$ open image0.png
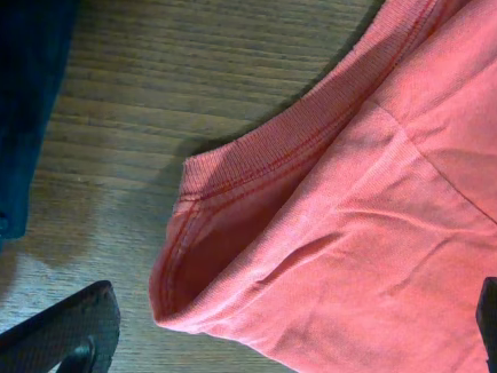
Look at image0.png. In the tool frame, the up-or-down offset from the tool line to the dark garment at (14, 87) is 4.3 centimeters up.
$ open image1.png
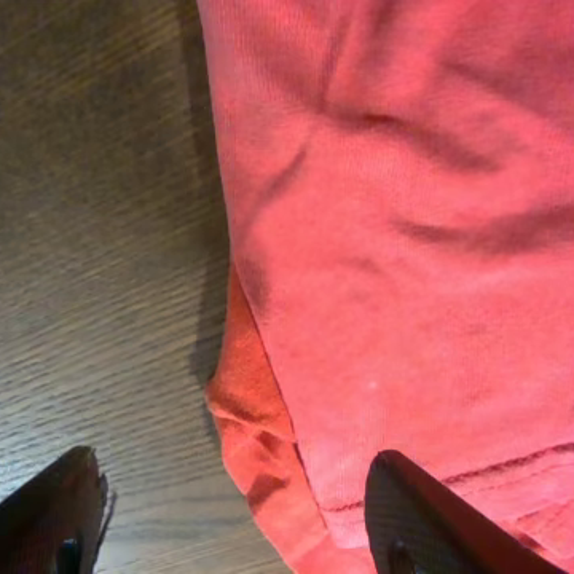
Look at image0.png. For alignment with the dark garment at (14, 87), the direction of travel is left.
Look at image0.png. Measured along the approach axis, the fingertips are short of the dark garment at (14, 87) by 4.7 centimeters.
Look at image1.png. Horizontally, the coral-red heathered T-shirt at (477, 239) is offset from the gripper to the right.
